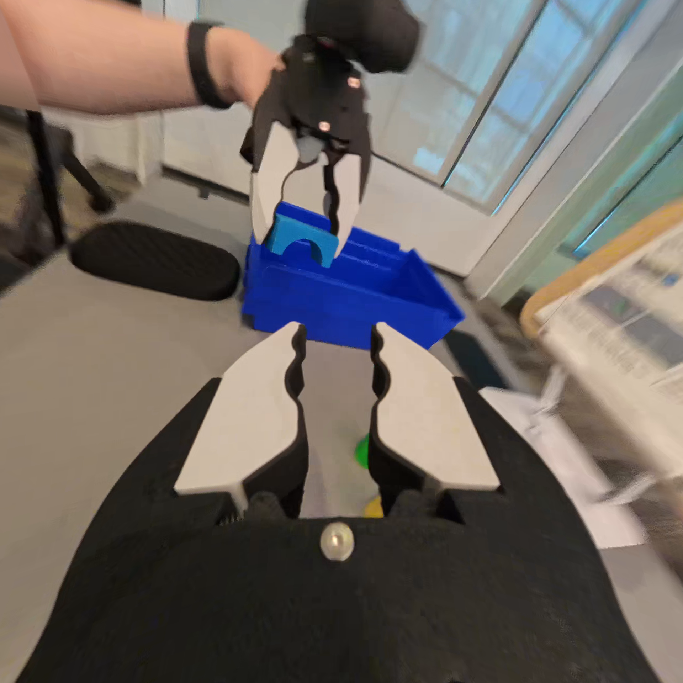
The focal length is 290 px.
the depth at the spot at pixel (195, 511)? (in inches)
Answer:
Roughly 2.3 inches from the viewpoint.
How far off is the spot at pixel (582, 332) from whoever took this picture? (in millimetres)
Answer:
Approximately 356 millimetres.
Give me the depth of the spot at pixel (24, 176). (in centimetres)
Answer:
Estimated at 157.4 centimetres.
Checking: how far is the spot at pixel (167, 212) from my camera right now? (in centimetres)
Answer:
The camera is 49.1 centimetres from the spot at pixel (167, 212).
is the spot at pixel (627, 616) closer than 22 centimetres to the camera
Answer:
No
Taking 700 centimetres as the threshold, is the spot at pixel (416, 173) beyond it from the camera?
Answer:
No
